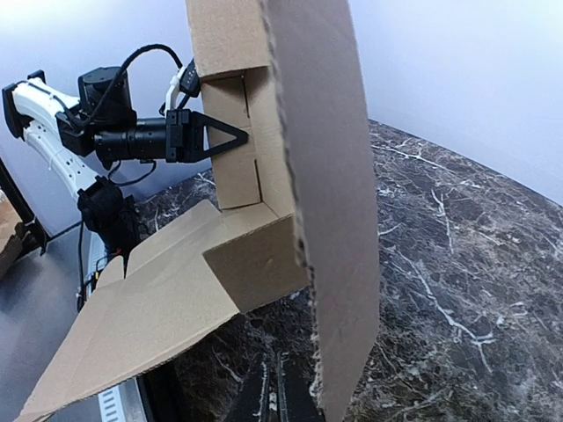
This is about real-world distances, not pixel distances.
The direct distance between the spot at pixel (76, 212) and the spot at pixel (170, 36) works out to 525 mm.
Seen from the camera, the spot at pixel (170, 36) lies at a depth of 623 mm.
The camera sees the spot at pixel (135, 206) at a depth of 714 mm.
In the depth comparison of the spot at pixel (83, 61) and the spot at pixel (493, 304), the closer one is the spot at pixel (493, 304).
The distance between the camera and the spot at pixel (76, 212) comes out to 710 mm.
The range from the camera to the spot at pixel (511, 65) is 411 mm.
